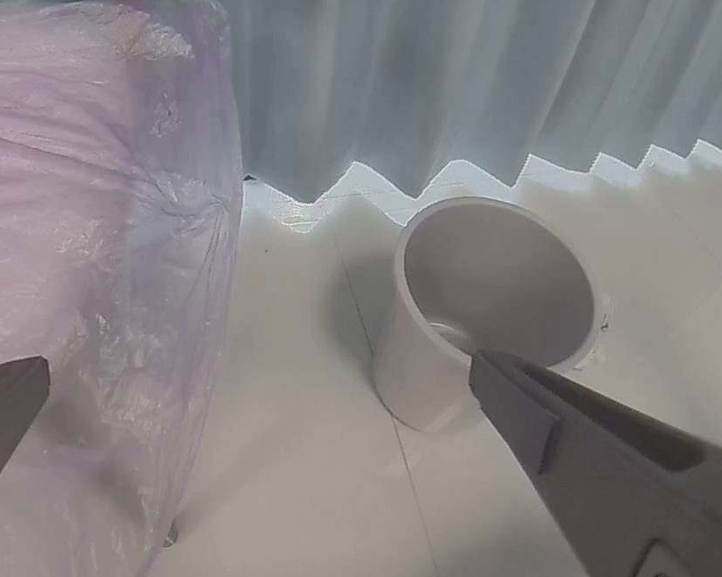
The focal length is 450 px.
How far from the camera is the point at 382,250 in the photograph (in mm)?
801

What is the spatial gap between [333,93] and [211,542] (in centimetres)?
70.1

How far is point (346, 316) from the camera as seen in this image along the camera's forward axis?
2.351ft

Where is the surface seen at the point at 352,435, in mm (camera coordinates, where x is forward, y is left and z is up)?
(634, 7, -197)

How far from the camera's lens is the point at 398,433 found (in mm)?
659

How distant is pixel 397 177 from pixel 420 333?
0.54m

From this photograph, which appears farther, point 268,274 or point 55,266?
point 268,274

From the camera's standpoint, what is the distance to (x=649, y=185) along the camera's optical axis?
1162mm

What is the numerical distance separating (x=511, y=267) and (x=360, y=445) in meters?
0.32

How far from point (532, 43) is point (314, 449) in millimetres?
754

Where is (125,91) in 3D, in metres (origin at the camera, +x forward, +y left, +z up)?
(0.246, 0.150, 0.121)

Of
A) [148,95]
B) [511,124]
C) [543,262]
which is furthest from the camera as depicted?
[511,124]

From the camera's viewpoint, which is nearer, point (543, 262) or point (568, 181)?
point (543, 262)

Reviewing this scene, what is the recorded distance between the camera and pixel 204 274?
21.5cm

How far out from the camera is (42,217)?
0.18m

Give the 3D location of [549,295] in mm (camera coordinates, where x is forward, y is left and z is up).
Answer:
(605, -244, -17)

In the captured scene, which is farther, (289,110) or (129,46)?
(289,110)

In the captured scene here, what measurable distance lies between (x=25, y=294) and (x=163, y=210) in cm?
8.0

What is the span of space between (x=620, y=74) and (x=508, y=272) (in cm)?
54.5

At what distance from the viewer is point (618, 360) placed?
0.83 metres

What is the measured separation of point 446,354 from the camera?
1.535 feet

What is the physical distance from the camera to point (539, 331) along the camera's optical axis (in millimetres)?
624

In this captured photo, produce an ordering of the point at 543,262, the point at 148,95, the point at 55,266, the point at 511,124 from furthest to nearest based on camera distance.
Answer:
the point at 511,124, the point at 543,262, the point at 148,95, the point at 55,266
